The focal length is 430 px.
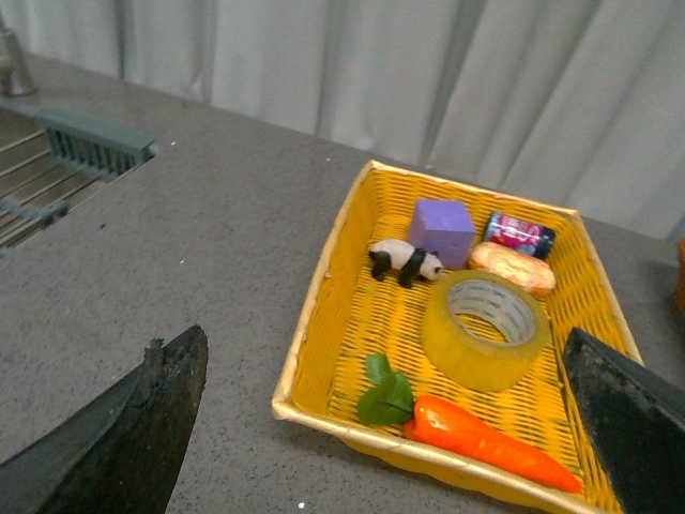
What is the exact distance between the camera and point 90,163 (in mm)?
680

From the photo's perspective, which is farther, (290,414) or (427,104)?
(427,104)

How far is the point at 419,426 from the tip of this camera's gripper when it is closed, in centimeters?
24.6

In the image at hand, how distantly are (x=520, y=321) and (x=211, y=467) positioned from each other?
0.303 meters

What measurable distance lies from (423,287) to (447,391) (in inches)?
5.26

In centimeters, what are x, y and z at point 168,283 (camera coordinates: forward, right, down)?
(44.1, -17.9, 2.0)

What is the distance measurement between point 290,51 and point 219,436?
57.6 cm

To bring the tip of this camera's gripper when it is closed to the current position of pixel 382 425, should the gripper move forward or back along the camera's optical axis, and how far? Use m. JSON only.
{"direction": "forward", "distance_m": 0.242}

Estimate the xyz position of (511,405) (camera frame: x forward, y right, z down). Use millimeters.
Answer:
(383, 152, 128)

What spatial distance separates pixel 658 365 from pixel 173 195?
60.3cm

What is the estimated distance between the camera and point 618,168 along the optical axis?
2.047ft

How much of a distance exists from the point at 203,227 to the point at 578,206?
0.573m

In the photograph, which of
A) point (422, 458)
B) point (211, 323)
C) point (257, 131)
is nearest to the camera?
point (422, 458)

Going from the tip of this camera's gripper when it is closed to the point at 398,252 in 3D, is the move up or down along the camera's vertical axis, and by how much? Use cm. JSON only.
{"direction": "up", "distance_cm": 3.4}

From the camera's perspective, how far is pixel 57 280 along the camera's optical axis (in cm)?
42.5

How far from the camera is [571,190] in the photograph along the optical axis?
667 millimetres

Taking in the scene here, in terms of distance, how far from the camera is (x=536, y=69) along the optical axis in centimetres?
58.4

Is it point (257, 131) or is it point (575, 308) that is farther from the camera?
point (257, 131)

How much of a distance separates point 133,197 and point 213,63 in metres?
0.326

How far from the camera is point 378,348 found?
0.406 m

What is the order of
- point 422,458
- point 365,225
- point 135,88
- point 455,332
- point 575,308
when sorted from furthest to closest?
point 135,88, point 365,225, point 575,308, point 455,332, point 422,458

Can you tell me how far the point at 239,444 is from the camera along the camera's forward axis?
0.327 meters

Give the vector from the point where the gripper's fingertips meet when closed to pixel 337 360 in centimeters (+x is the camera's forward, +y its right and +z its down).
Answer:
(28.2, -1.3, 6.5)

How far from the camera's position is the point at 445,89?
2.113ft

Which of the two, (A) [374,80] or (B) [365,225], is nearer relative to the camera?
(B) [365,225]

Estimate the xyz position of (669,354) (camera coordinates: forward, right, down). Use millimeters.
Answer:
(470, 364, 101)

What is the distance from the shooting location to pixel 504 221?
522mm
